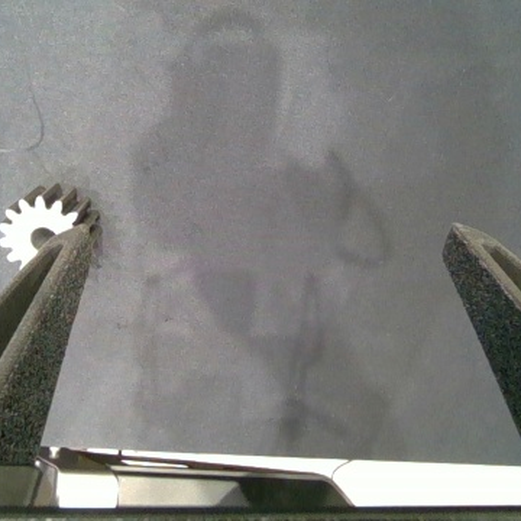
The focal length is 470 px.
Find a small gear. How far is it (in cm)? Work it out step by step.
Pixel: (39, 222)
Endpoints: (5, 247), (72, 191)
Apparent size = sqrt((72 - 5)^2 + (247 - 191)^2) = 87 px
True size: about 4.8 cm
Distance from the camera = focal length * true size / apparent size = 470 * 4.8 / 87 = 25.9 cm
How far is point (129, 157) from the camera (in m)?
0.272
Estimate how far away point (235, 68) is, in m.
0.254
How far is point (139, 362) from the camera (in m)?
0.331
